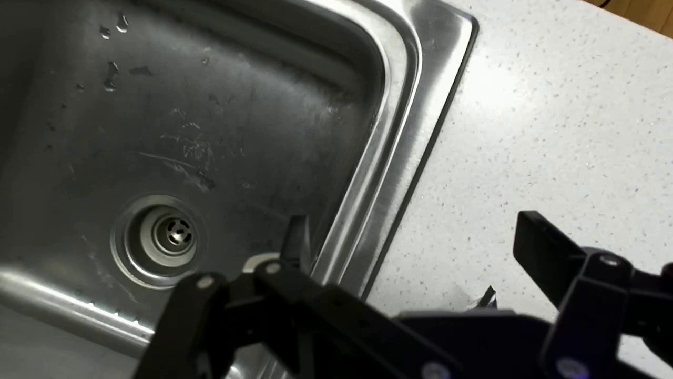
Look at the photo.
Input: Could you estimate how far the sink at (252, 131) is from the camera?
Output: The sink at (252, 131) sits about 0.437 metres away.
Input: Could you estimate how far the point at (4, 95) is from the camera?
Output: The point at (4, 95) sits about 0.393 metres away.
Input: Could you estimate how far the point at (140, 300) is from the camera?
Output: The point at (140, 300) sits about 0.462 metres away.
